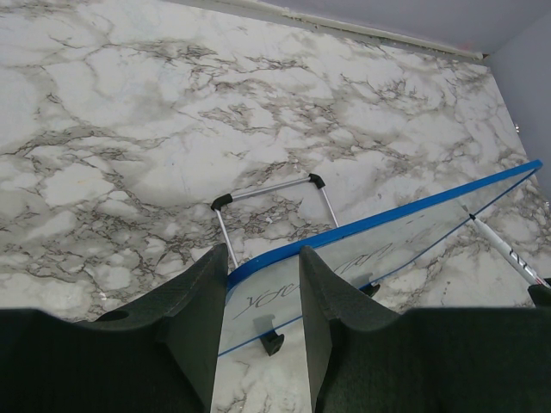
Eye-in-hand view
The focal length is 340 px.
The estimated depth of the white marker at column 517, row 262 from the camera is 29 cm.
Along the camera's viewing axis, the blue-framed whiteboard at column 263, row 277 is 16 cm out.
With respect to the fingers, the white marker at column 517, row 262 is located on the right.
